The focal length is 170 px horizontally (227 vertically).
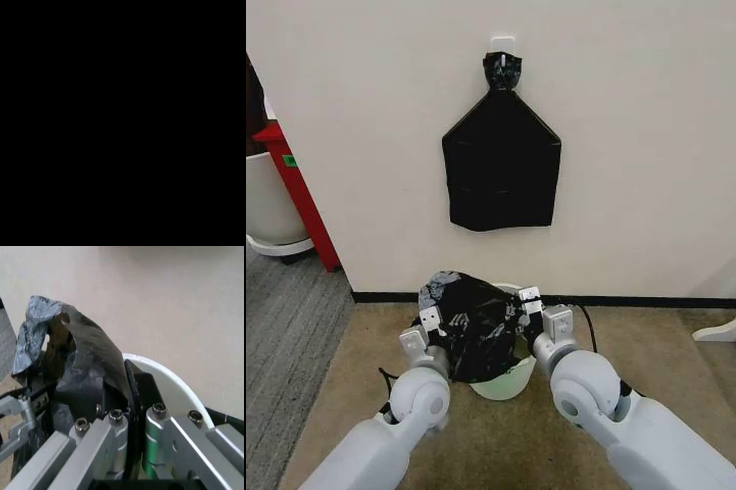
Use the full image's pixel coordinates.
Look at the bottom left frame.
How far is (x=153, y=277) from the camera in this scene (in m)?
0.36

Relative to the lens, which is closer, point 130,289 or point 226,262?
point 226,262

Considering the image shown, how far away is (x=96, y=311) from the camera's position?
0.45 m

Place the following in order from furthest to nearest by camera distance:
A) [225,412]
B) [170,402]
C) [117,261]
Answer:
1. [225,412]
2. [117,261]
3. [170,402]

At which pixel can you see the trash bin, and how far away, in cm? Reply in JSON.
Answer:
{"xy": [173, 383], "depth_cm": 27.8}

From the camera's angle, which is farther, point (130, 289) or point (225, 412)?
point (225, 412)

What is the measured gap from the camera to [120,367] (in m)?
0.12

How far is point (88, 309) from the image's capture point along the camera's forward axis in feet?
1.50

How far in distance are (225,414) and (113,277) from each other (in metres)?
0.42

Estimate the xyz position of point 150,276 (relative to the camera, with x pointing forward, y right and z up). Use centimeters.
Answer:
(36.3, 6.0, 14.9)

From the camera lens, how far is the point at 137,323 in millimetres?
432

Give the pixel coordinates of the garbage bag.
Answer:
(82, 348)

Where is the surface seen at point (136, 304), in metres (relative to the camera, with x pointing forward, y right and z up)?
(0.407, 0.034, 0.116)

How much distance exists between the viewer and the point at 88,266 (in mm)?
392

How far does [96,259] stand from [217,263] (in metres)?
0.25

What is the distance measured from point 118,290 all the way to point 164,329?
13.3cm

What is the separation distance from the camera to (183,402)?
27.1 cm

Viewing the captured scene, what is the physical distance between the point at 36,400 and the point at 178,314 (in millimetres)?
331

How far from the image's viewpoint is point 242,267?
30.5cm
